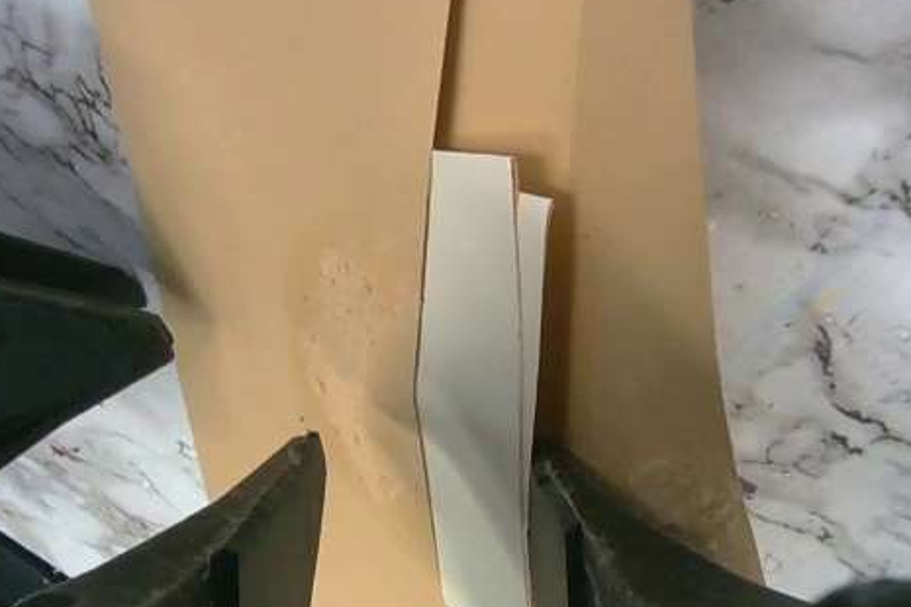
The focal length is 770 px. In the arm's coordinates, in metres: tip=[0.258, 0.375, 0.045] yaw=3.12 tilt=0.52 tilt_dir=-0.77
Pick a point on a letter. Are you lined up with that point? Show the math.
Letter: at (475, 412)
Going straight down, the gripper lands at: (453, 411)
Error right in the image ≈ 0.006 m
Error up in the image ≈ 0.002 m
Image right, in the arm's axes = (cos(yaw), sin(yaw)) = (cos(3.12), sin(3.12)) = (-1.000, 0.022)
Image up, in the arm's axes = (-sin(yaw), cos(yaw)) = (-0.022, -1.000)
Move = error right × image right + error up × image up = 0.006 × (-1.000, 0.022) + 0.002 × (-0.022, -1.000) = (-0.006, -0.002) m
Goal = tip + move = (0.258, 0.375) + (-0.006, -0.002) = (0.252, 0.373) m
Length of the move = √((-0.006)² + (-0.002)²) = 0.006 m
Lined up (within 0.02 m)? 0.006 < 0.02, so yes
